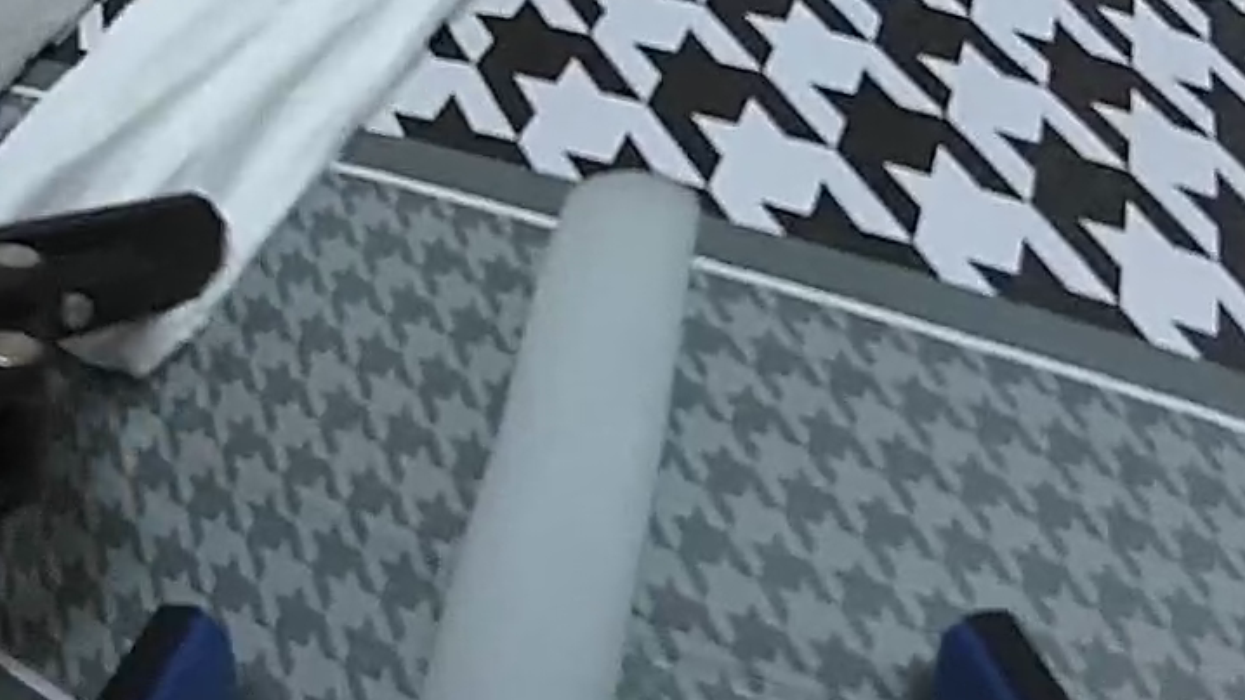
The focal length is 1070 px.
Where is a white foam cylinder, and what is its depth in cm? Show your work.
Position in the image: (565, 509)
Opposite edges: (468, 522), (642, 557)
Apparent span = √((642 − 468)² + (557 − 522)²) = 177 px
True span ≈ 2.2 cm
Depth = focal length × true span ÷ apparent span = 1070 × 2.2 ÷ 177 = 13.3 cm
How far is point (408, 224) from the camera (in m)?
0.18
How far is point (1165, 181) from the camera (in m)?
0.17
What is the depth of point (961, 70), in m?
0.19
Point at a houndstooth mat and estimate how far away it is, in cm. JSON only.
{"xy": [1190, 475], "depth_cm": 13.7}
